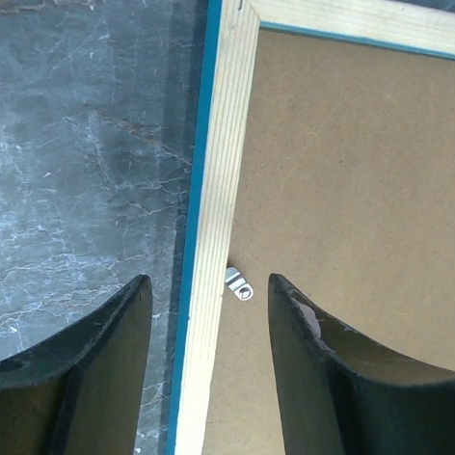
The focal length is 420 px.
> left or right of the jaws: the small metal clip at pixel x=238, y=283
right
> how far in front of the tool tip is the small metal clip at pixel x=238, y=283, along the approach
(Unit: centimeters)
approx. 2.5 cm
